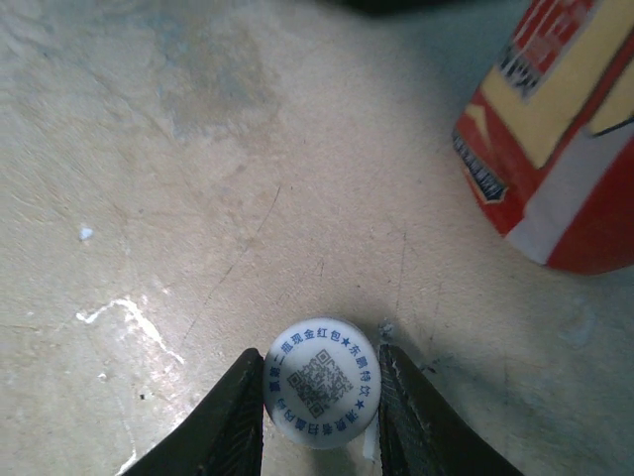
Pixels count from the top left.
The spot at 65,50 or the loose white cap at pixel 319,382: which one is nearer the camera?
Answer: Looks like the loose white cap at pixel 319,382.
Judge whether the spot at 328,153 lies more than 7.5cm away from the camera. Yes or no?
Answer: Yes
